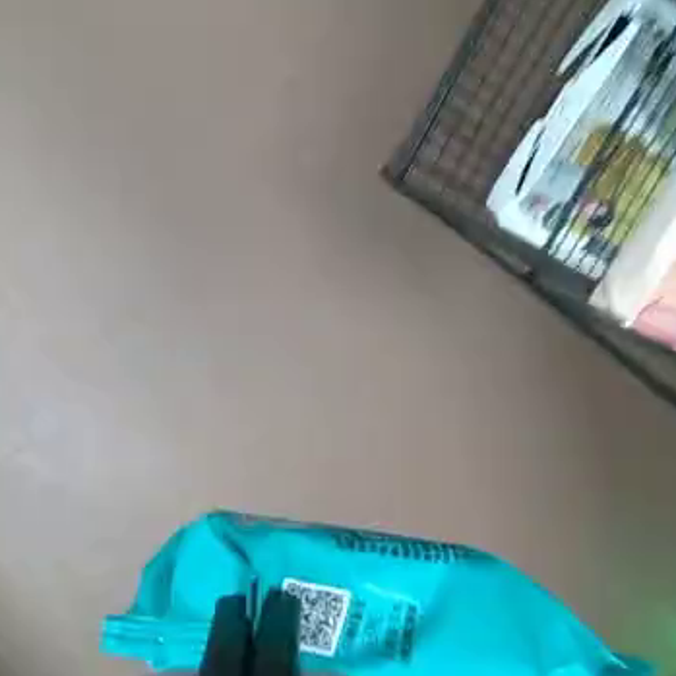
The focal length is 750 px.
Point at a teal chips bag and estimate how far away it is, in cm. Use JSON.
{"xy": [417, 613], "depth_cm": 16.3}
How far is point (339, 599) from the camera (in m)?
0.162
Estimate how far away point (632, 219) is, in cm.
47.0
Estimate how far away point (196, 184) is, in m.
0.523
